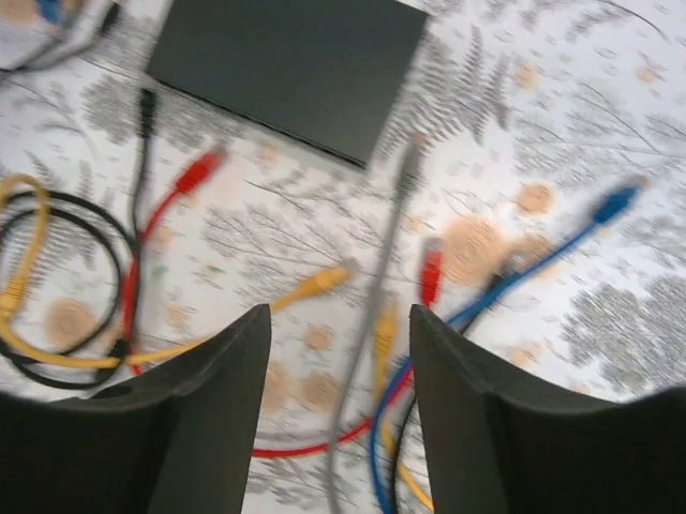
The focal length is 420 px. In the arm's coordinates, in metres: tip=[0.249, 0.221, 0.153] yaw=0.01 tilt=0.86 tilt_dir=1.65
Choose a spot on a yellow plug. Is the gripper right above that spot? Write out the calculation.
Yellow plug: pixel (327, 277)
Going straight down, the gripper lands at: (358, 286)
Error right in the image ≈ -0.020 m
Error up in the image ≈ 0.006 m
Image right, in the arm's axes = (cos(yaw), sin(yaw)) = (cos(0.01), sin(0.01)) = (1.000, 0.010)
Image up, in the arm's axes = (-sin(yaw), cos(yaw)) = (-0.010, 1.000)
Move = error right * image right + error up * image up = -0.020 * (1.000, 0.010) + 0.006 * (-0.010, 1.000) = (-0.020, 0.006) m
New position = tip + move = (0.249, 0.221) + (-0.020, 0.006) = (0.229, 0.227) m
Distance to move = sqrt((-0.020)^2 + 0.006^2) = 0.021 m
Lined up (within 0.02 m)? 0.021 >= 0.02, so no
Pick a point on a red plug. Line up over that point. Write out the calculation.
Red plug: pixel (430, 275)
Going straight down, the gripper lands at: (358, 286)
Error right in the image ≈ 0.047 m
Error up in the image ≈ 0.008 m
Image right, in the arm's axes = (cos(yaw), sin(yaw)) = (cos(0.01), sin(0.01)) = (1.000, 0.010)
Image up, in the arm's axes = (-sin(yaw), cos(yaw)) = (-0.010, 1.000)
Move = error right * image right + error up * image up = 0.047 * (1.000, 0.010) + 0.008 * (-0.010, 1.000) = (0.047, 0.008) m
New position = tip + move = (0.249, 0.221) + (0.047, 0.008) = (0.296, 0.229) m
Distance to move = sqrt(0.047^2 + 0.008^2) = 0.048 m
Lined up before the move (within 0.02 m)? 0.048 >= 0.02, so no
